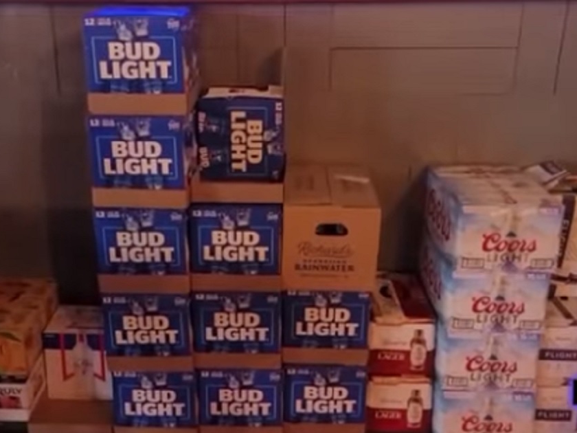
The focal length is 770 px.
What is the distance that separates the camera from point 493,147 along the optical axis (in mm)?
2141

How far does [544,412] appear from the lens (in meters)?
2.04

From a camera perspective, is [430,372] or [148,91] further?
[430,372]

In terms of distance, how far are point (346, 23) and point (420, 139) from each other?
0.37m

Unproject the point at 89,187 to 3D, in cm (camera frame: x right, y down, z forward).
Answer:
(-56, -8, 217)

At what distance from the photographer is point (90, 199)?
2.19 metres

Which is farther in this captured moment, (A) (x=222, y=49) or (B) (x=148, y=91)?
(A) (x=222, y=49)

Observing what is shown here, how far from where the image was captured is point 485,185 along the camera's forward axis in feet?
6.40

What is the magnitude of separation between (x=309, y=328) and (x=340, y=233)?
0.84ft

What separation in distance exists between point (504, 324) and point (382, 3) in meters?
0.86

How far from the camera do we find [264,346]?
6.28ft

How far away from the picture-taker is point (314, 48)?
2.04 m

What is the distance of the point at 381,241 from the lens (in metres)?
2.24

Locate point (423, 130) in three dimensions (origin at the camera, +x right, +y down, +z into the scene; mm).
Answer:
(364, -231, 2115)

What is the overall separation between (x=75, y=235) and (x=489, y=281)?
115cm

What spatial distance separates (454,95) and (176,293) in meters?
0.90

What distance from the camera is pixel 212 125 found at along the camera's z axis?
1.75 m

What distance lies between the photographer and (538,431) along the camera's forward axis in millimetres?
2047

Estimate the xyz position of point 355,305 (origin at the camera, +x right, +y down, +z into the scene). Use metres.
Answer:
(0.16, 0.22, 1.89)

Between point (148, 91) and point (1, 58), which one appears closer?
point (148, 91)

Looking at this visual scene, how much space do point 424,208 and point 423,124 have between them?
239 mm
